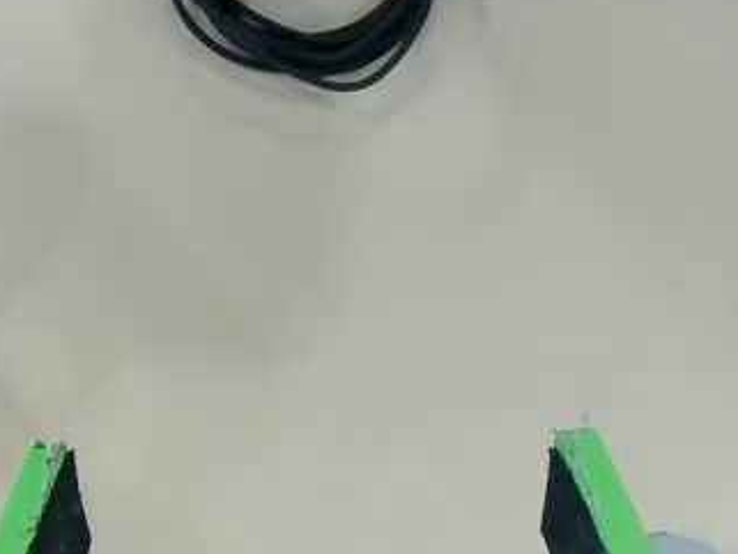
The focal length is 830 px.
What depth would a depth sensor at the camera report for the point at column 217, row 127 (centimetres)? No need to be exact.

39 centimetres

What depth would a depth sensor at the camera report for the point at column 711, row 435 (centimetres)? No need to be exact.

40 centimetres

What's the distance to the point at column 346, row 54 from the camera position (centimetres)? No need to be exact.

37 centimetres

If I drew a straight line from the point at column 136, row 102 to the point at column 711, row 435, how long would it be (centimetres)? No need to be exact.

33 centimetres

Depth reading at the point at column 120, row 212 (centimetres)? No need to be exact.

39 centimetres

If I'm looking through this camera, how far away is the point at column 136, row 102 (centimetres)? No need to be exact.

39 centimetres

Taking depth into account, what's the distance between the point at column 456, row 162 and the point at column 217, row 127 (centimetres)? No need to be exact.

11 centimetres

